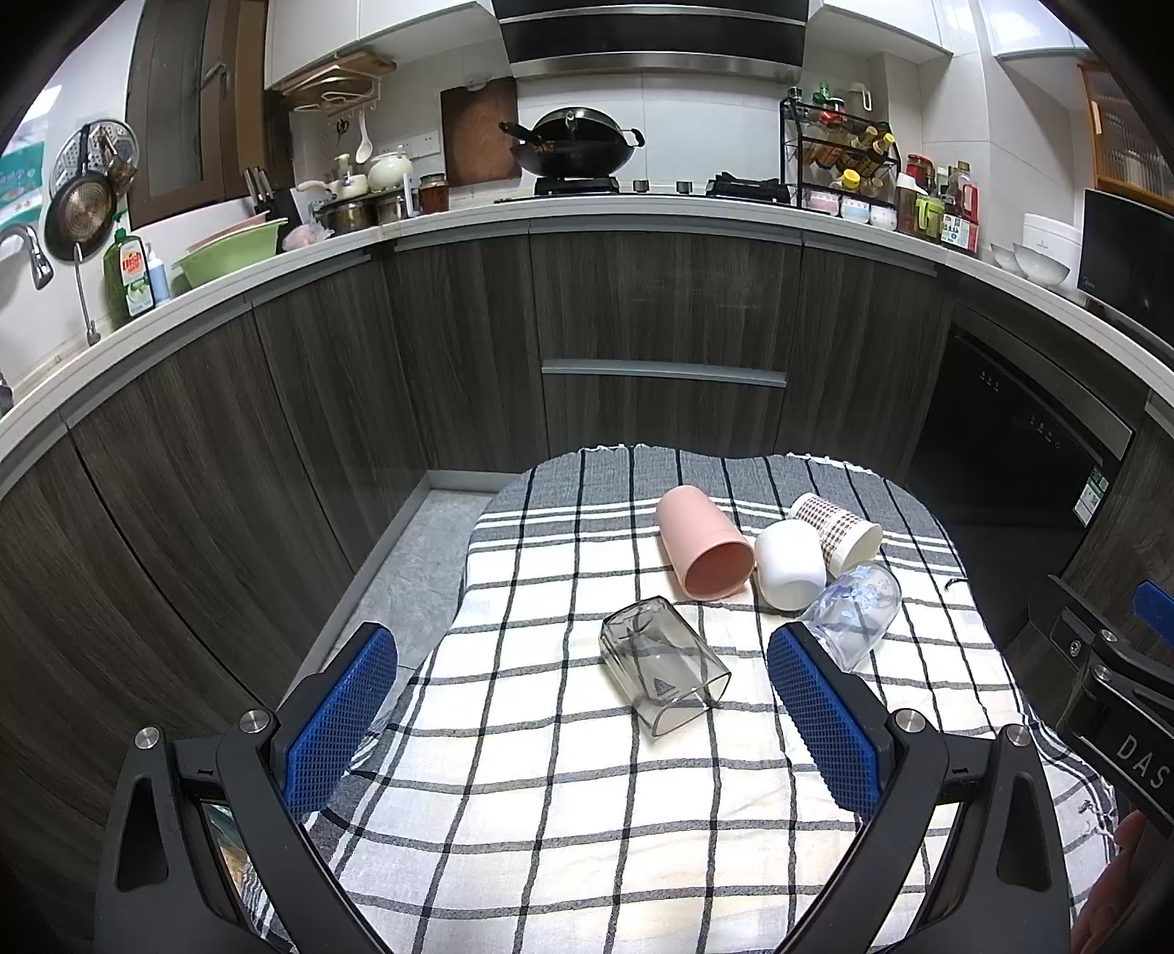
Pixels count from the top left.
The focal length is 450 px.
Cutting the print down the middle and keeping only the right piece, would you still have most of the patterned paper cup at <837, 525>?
Yes.

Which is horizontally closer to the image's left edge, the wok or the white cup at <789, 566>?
The wok.

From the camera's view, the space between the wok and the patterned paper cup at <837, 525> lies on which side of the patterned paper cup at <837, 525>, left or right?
Left.

